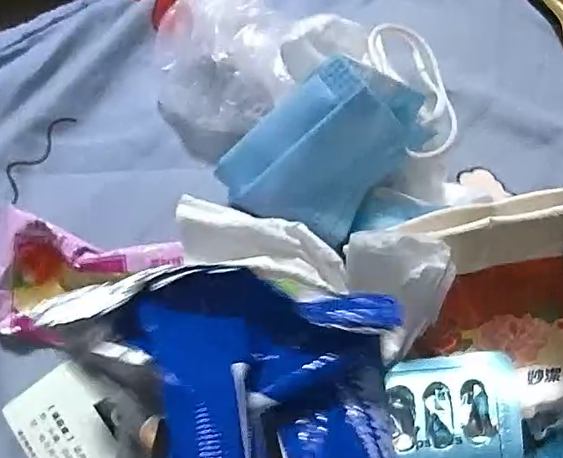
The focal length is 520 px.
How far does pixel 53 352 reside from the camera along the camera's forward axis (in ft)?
0.572

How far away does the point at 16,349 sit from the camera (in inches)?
6.76

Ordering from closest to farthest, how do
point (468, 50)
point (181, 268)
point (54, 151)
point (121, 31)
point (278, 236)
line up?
1. point (181, 268)
2. point (278, 236)
3. point (54, 151)
4. point (121, 31)
5. point (468, 50)

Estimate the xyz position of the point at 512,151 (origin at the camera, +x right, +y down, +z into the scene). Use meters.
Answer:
(0.122, -0.044, 0.252)

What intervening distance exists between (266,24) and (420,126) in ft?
0.269

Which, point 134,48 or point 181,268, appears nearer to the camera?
point 181,268

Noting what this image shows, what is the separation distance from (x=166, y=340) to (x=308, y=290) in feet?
0.130

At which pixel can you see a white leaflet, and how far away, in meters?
[60,434], 0.144 meters

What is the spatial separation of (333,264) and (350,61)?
0.227ft

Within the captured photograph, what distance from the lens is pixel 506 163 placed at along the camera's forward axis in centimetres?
24.8

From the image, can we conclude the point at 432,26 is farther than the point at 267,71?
Yes

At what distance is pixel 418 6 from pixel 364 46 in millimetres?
132

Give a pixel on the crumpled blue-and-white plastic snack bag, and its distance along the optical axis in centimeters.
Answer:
[211, 426], 10.1 centimeters

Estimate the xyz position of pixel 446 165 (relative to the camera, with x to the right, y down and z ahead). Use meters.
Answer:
(0.080, -0.032, 0.241)

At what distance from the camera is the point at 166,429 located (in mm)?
102

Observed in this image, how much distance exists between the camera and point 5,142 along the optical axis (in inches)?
8.28

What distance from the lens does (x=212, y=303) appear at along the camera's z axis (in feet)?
0.400

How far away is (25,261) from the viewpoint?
0.556ft

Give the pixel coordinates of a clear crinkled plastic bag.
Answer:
[219,33]

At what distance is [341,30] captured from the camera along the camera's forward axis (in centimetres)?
20.1
